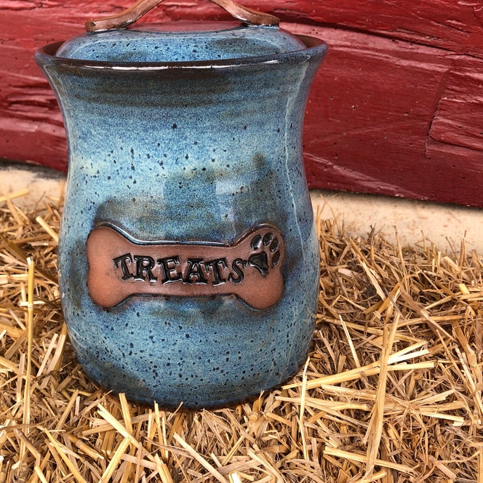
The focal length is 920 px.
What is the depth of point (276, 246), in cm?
47.2
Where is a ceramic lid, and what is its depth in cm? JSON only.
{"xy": [180, 33], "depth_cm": 46.8}
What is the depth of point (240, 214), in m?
0.46
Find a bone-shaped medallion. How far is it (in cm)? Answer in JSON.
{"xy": [185, 268], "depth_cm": 45.6}
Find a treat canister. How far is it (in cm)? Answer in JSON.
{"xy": [187, 202], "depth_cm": 45.6}
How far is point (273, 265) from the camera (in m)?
0.47
